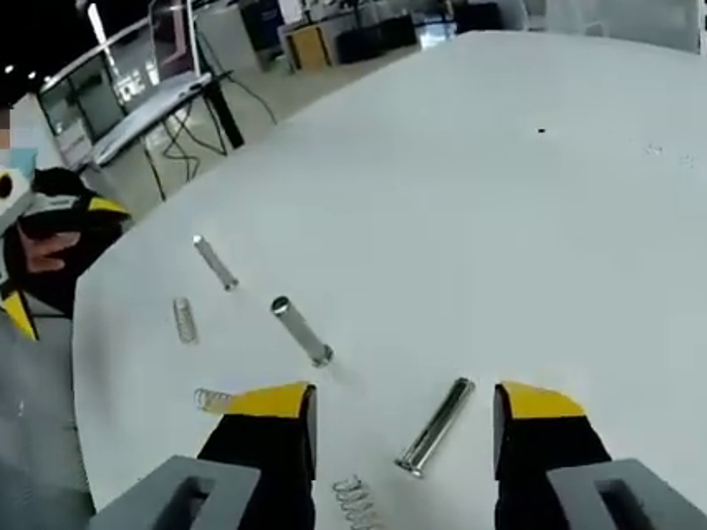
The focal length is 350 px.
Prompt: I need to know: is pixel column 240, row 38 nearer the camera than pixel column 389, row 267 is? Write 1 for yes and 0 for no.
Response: 0

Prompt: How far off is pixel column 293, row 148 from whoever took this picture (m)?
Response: 0.513

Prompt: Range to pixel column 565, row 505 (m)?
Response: 0.045

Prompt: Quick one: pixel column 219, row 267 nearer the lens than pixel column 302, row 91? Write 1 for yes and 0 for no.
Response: 1

